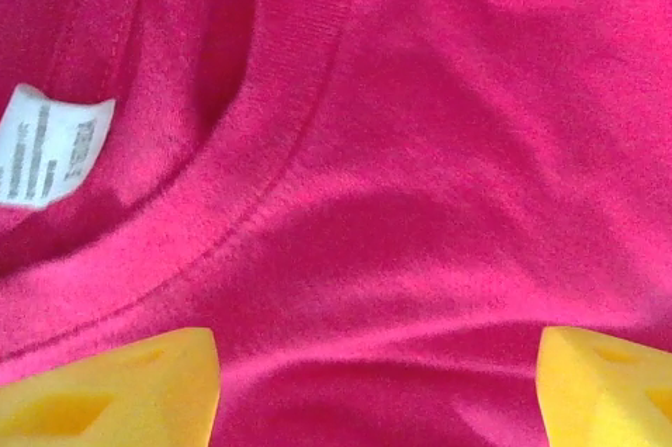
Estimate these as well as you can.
With the small white tag at <45, 146> fixed, is moving the gripper to the right what it would take to align them? Reply YES or NO.
Answer: NO
Hey, the gripper's getting a bit close to the red cloth at <447, 107> — which way should it scoot sideways to back off?
Answer: Left
